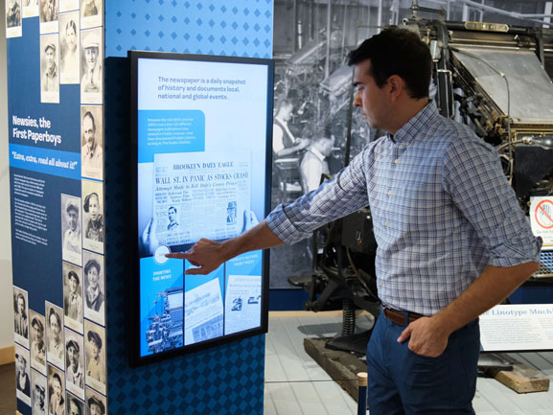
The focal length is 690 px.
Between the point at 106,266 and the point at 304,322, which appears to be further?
the point at 304,322

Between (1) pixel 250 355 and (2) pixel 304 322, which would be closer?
(1) pixel 250 355

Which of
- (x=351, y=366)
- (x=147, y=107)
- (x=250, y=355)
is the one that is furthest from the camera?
(x=351, y=366)

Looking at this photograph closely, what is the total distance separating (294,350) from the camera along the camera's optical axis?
17.8 feet

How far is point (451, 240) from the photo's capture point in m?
2.12

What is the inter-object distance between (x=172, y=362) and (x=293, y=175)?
10.3ft

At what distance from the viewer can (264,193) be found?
3230mm

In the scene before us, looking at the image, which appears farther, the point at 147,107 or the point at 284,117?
the point at 284,117

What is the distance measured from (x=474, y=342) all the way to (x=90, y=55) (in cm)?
180

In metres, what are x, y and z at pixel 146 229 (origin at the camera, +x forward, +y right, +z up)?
(2.83, -0.54, -0.09)

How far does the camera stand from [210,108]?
2948mm

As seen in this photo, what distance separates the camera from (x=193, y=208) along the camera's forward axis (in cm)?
296

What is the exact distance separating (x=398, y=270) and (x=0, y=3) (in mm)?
3536

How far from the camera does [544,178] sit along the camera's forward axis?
4.88m

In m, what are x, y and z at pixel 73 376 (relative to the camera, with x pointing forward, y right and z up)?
(3.18, -0.94, -0.78)

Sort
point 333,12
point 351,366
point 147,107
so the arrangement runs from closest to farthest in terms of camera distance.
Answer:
1. point 147,107
2. point 351,366
3. point 333,12

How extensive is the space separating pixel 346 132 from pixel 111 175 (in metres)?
3.56

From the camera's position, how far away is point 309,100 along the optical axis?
19.4ft

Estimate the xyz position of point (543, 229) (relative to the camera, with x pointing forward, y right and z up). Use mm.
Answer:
(4773, 1846, -152)

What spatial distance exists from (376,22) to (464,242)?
419cm

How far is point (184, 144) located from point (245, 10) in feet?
2.22

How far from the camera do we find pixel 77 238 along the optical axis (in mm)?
3018

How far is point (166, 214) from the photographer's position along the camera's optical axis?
9.47 ft
